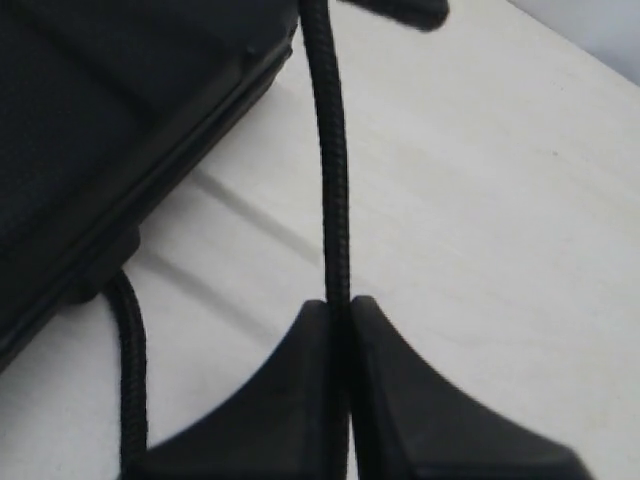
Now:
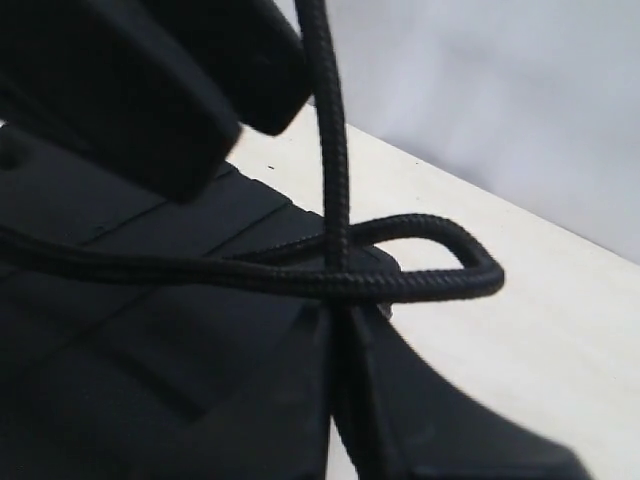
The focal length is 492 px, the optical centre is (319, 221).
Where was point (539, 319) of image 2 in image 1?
[456, 84]
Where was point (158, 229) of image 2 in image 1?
out of view
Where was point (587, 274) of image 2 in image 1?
[511, 44]
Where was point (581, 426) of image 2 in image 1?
[482, 183]
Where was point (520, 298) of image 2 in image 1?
[440, 62]
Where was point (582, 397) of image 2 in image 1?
[487, 158]
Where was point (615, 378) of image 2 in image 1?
[522, 142]
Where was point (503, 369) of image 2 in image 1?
[412, 129]
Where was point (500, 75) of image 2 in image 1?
out of view
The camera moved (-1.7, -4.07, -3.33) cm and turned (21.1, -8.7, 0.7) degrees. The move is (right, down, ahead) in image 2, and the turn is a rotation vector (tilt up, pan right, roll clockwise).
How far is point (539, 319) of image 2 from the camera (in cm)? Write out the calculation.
Same point in image 1: (456, 84)
Lens distortion: small
Corrected for the turn = (456, 84) rotated by (-21.1, 8.7, -0.7) degrees = (534, 265)
Parallax in y = 265 - 319 = -54 px
Pixels from centre = 265 - 221 = 44 px
Depth = (focal length * move down - pixels from centre * move ahead) / parallax = (492 * (-4.07) - 44 * (-3.33)) / (-54) = (-2002.44 - (-146.52)) / (-54) = -1855.92 / (-54) = 34.4 cm
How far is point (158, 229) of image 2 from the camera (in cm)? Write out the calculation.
Same point in image 1: out of view, so can't triangulate
Estimated depth: about 23.1 cm
